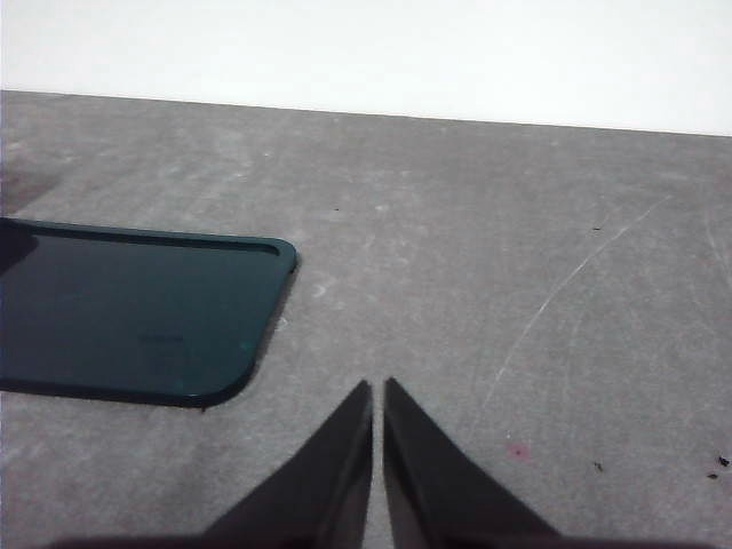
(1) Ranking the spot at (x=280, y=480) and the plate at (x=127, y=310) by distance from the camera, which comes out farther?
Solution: The plate at (x=127, y=310).
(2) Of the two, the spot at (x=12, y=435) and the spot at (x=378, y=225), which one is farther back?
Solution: The spot at (x=378, y=225).
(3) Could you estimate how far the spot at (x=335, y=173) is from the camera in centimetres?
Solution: 52.5 cm.
